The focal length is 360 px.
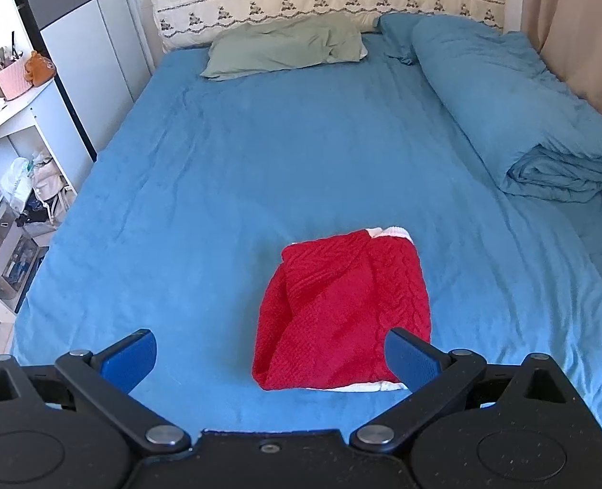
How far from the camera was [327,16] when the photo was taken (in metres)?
1.419

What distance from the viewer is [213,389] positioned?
55.3cm

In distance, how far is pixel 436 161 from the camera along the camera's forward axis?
88.9 centimetres

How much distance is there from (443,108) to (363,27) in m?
0.780

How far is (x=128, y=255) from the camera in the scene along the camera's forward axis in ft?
2.452

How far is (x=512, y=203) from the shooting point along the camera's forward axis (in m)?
0.777

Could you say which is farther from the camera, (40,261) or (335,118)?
(40,261)

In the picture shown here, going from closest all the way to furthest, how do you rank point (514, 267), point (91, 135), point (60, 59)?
point (514, 267), point (60, 59), point (91, 135)

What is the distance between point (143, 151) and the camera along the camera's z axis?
100.4 centimetres

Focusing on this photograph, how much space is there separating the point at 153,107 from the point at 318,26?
0.781 m

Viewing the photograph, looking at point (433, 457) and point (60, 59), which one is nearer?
point (433, 457)

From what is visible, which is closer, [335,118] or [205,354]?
[205,354]

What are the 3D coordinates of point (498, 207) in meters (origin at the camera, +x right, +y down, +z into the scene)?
(0.485, -0.091, 0.773)

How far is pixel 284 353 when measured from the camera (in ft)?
1.655

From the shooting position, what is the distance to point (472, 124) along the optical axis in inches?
34.75

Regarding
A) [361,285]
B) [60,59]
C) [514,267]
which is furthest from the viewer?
[60,59]

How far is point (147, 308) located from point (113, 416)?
66.3 centimetres

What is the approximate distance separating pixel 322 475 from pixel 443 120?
1.145 metres

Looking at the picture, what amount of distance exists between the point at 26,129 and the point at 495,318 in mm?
1512

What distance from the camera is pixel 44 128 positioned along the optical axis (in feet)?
3.019

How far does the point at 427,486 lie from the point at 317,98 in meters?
1.215

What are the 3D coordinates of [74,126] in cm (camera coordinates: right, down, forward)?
(-84.5, -45.7, 109.7)

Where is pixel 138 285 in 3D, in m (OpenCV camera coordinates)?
(-0.342, 0.087, 0.696)
